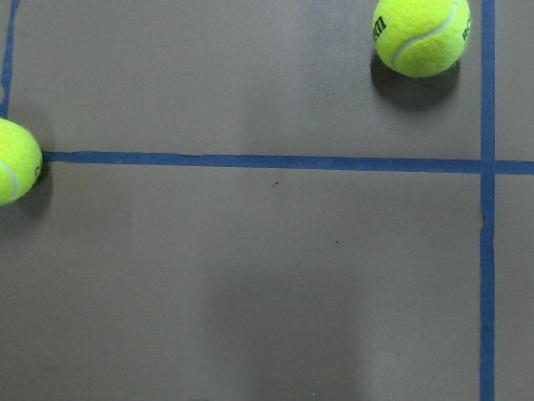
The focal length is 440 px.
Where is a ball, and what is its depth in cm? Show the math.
Position in the image: (421, 26)
Edge pixels: (372, 26), (470, 26)
Size in the image = 470 - 372 = 98 px
Real size ≈ 6.4 cm
Depth = focal length × real size / size in the image = 440 × 6.4 / 98 = 28.7 cm
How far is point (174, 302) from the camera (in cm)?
34.7
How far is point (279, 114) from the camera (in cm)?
35.1
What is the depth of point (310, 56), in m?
0.353
